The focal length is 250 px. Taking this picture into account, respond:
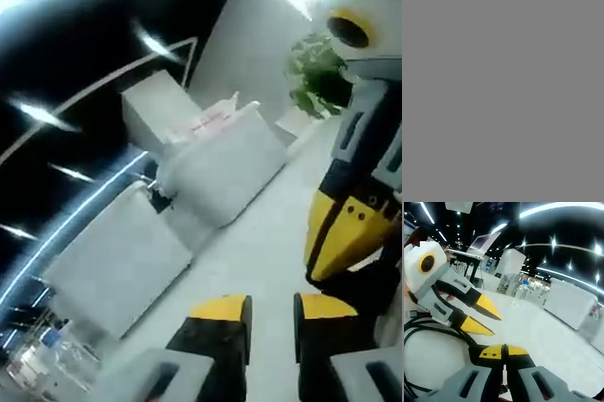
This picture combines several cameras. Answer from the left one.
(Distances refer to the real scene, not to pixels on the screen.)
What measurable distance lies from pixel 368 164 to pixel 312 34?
0.89 meters

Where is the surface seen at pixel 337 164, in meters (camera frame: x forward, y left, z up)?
(0.130, -0.080, 0.021)

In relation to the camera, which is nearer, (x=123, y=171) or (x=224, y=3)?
(x=224, y=3)

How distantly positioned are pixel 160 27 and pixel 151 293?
295.2 cm

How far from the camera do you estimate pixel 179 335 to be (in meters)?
0.08

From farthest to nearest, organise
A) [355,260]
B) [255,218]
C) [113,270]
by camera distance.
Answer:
[113,270] > [255,218] > [355,260]

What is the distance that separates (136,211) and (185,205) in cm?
19.2

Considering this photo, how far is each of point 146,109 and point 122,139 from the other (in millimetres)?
1446

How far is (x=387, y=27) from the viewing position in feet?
0.20

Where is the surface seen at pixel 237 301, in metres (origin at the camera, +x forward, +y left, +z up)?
(0.102, -0.014, -0.045)

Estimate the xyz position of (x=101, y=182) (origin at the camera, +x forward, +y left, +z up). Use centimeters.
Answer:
(453.1, 196.2, 30.3)

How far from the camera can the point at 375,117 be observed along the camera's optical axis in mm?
108

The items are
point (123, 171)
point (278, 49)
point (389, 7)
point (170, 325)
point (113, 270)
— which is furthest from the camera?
point (123, 171)

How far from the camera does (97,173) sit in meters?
4.47

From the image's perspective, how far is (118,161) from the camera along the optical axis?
453.6 cm

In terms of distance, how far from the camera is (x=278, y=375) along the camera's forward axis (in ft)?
0.41

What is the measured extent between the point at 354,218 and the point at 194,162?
24.00 inches

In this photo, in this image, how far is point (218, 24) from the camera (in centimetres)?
276.4

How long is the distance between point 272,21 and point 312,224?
9.627 ft

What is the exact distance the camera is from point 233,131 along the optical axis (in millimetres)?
749

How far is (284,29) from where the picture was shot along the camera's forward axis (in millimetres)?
2132

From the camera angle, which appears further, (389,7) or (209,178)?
(209,178)

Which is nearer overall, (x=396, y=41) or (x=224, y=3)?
(x=396, y=41)
